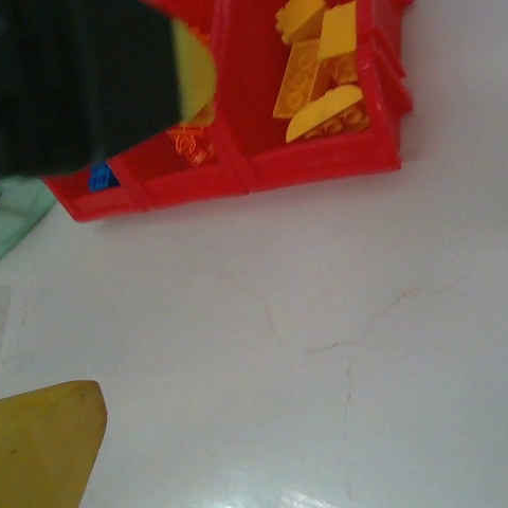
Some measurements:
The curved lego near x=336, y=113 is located 23.0cm from the end effector's fingertips.
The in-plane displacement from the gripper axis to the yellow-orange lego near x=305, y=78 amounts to 0.4cm left and 4.9cm up.
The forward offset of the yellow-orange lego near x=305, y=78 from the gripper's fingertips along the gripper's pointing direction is 27.8cm.
